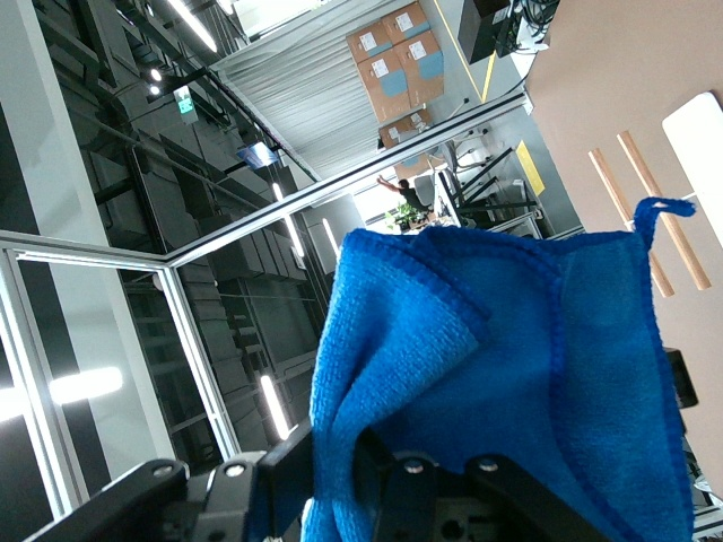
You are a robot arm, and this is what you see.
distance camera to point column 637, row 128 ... 744 millimetres.
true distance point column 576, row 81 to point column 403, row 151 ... 451 millimetres.
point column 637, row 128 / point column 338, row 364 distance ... 828 millimetres.
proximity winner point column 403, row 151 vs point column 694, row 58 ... Point column 694, row 58.
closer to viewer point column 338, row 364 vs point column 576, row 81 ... Point column 338, row 364.
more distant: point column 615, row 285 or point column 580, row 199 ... Point column 580, row 199.
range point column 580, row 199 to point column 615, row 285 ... 1078 millimetres.
